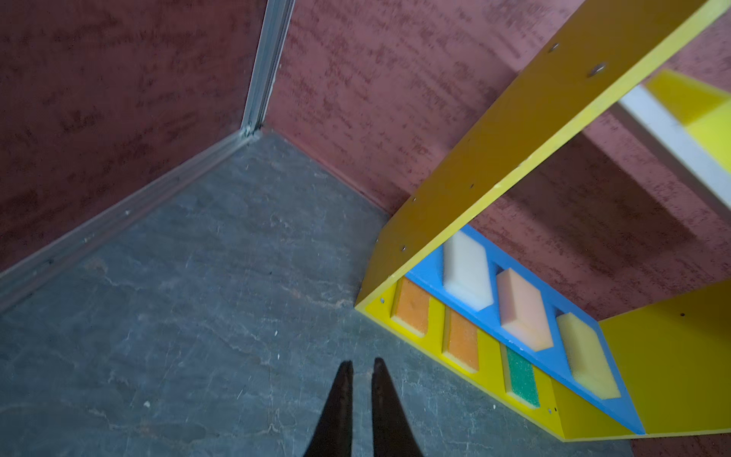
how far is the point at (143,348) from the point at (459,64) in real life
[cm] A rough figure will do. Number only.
59
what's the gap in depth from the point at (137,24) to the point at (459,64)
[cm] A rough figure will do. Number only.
17
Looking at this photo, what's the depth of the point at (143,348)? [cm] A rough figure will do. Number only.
29
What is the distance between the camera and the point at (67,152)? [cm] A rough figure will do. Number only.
29
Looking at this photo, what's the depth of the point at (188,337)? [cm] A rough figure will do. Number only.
31
